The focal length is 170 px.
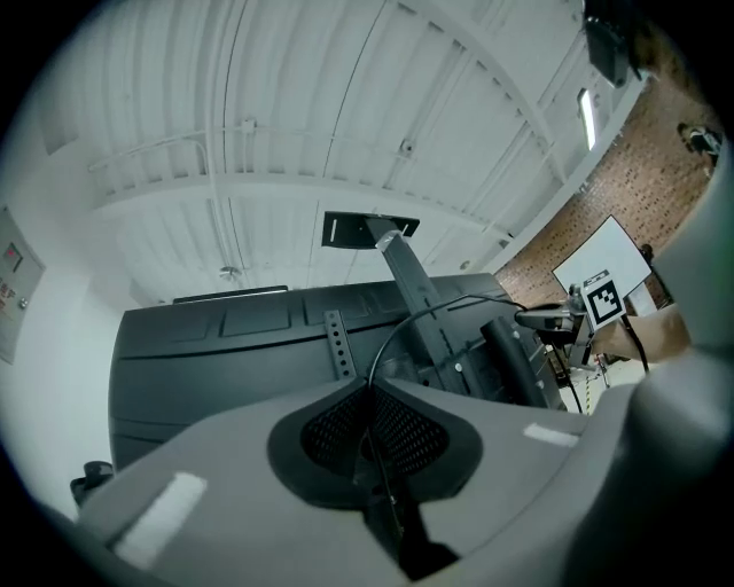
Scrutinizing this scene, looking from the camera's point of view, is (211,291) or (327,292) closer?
(327,292)

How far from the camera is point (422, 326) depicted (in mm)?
245

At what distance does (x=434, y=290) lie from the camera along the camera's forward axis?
0.291 meters

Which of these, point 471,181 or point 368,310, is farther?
point 471,181

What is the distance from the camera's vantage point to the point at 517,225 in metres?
2.446

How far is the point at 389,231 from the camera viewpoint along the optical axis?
334 mm

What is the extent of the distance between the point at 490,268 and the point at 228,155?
166.03 inches

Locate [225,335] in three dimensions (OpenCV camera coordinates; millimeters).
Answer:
(-235, 71, 242)

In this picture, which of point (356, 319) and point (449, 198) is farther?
point (449, 198)

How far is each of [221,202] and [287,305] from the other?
1415mm

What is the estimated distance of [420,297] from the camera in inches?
10.78

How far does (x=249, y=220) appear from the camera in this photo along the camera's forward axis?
1.267 meters

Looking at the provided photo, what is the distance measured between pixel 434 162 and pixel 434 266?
185.3 cm

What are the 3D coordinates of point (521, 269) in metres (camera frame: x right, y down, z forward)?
(2.897, -0.436, 2.522)

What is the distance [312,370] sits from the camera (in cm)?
24.7

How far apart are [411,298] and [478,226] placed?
2484mm

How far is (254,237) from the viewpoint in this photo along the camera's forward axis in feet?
4.676

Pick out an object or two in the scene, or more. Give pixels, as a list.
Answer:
- thin black cable (427,310)
